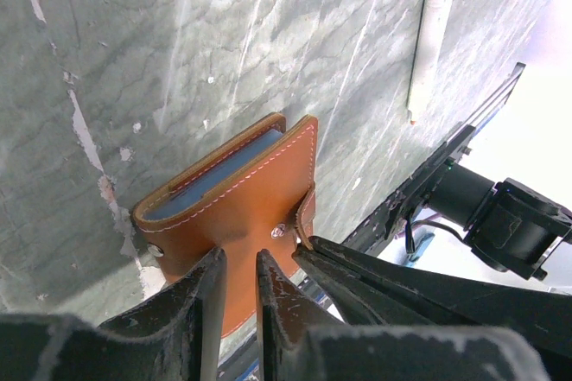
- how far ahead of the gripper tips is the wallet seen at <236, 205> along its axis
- Roughly 0.006 m
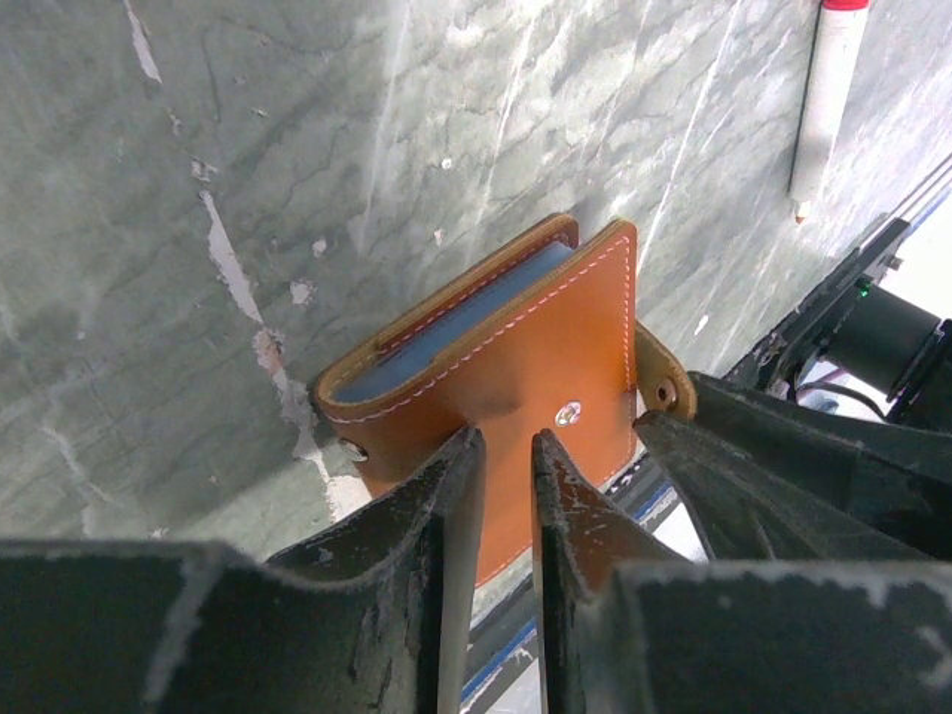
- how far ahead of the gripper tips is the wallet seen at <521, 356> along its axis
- Roughly 0.010 m
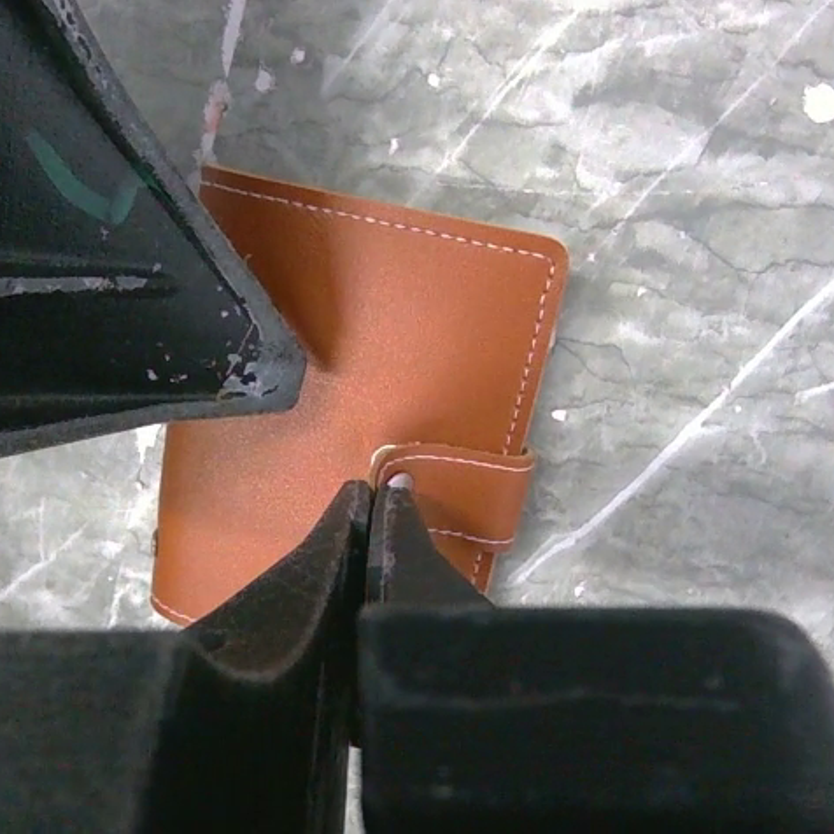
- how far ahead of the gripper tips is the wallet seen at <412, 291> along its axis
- Roughly 0.032 m
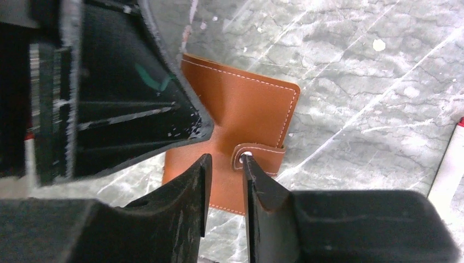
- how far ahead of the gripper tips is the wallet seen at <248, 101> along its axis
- Roughly 0.029 m
